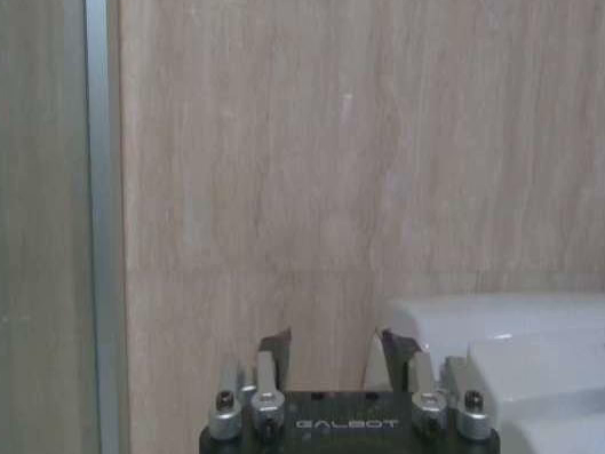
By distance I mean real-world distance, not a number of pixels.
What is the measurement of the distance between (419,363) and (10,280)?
499 mm

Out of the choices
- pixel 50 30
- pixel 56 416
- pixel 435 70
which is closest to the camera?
pixel 50 30

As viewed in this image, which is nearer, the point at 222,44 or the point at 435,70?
the point at 222,44

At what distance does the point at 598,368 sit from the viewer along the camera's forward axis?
0.372 meters

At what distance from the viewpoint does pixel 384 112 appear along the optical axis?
0.563 meters

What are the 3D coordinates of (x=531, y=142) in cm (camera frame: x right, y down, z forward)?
(39.9, -11.1, 62.2)

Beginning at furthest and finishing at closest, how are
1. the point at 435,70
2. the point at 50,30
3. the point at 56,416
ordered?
the point at 435,70 > the point at 56,416 > the point at 50,30

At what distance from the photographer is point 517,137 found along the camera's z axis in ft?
2.019

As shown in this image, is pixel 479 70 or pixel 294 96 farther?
pixel 479 70

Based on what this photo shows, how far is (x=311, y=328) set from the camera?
1.906 feet

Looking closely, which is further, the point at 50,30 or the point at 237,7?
the point at 237,7

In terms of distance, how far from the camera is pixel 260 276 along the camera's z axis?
55.5 cm

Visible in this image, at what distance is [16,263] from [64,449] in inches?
7.29

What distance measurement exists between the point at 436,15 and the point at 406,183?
0.648 ft

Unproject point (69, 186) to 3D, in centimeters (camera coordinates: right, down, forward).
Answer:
(-27.6, -3.5, 45.7)

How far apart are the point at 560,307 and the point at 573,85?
0.314 meters

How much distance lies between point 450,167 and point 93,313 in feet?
1.780

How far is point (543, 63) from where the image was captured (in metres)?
0.607

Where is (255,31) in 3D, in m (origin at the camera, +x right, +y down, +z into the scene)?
(-0.063, -0.200, 0.514)

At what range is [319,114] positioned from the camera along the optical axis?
0.544 meters

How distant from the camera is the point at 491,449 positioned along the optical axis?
116 mm

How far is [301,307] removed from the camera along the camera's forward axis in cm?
57.4

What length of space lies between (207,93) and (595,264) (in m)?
0.747
